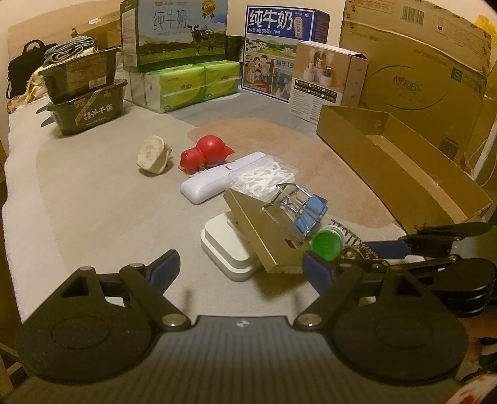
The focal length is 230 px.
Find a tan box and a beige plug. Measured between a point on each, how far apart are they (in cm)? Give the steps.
Tan box: pixel (264, 229), depth ≈ 18.3 cm
Beige plug: pixel (152, 155), depth ≈ 29.2 cm
Gap in the image plane ≈ 16.0 cm
Depth gap = 29.2 - 18.3 = 10.9 cm
Total distance = √(gap in the image plane² + depth gap²) = √(16.0² + 10.9²) = 19.4 cm
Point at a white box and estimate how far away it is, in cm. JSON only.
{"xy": [226, 249], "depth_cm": 19.0}
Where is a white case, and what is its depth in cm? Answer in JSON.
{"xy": [211, 183], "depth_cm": 27.4}
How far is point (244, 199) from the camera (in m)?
0.205
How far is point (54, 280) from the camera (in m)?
0.165
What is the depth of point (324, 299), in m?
0.069
